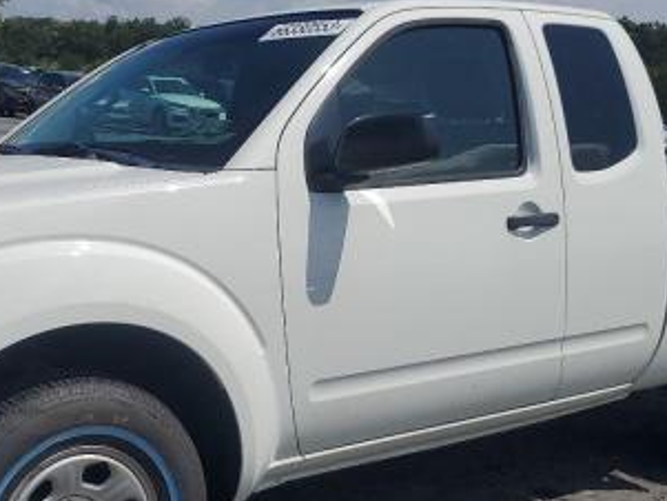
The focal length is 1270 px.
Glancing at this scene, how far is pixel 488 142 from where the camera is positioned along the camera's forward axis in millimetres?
4539

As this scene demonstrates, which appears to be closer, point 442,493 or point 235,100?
point 235,100

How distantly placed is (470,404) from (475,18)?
4.51 feet

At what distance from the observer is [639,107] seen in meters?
5.09

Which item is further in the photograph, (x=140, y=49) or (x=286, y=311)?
(x=140, y=49)

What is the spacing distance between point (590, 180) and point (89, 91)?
1.89 meters

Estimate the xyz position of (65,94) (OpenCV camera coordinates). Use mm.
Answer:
(-1045, -608, 4934)

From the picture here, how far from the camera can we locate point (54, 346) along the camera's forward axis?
346cm

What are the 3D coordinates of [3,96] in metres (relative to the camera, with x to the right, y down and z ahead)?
(-10.32, -4.82, 39.47)

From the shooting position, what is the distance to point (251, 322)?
12.3 feet

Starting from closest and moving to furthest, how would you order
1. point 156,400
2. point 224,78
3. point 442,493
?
point 156,400 < point 224,78 < point 442,493

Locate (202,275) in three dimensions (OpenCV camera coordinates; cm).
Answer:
(-38, 7, 366)

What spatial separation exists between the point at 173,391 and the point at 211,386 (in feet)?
0.46

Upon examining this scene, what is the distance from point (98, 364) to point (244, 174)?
28.1 inches

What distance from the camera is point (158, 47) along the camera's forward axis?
4873mm

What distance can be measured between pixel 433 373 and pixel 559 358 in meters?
0.65

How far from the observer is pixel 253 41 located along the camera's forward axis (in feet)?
14.6

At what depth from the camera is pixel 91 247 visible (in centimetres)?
344

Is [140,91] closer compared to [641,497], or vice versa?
[140,91]

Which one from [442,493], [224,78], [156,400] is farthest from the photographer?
[442,493]

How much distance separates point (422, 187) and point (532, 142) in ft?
2.00

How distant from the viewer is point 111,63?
4955 mm

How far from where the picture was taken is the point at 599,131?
489 cm
